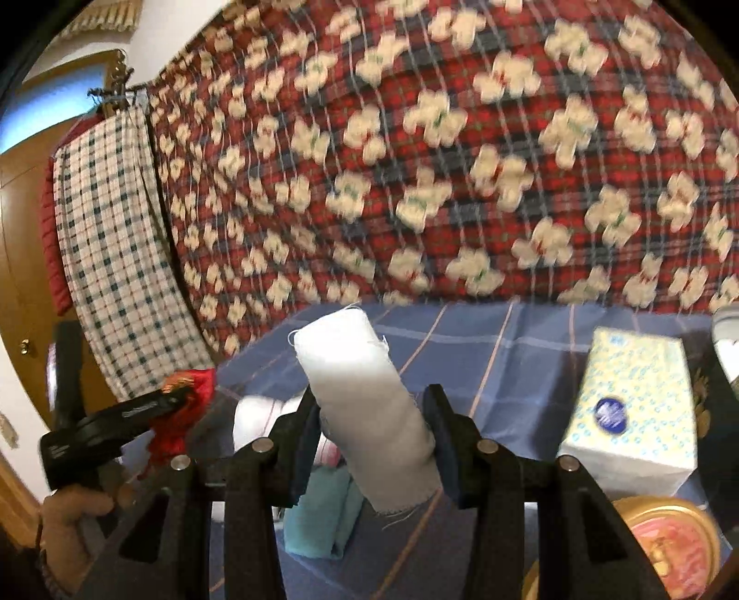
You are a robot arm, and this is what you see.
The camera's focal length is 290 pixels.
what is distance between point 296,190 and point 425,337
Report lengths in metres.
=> 0.300 metres
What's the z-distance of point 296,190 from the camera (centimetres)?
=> 40.9 centimetres
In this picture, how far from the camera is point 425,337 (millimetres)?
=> 345 millimetres
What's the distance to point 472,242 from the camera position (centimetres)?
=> 33.3 centimetres
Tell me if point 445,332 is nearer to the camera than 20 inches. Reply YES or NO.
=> YES
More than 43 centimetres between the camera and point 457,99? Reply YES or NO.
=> NO
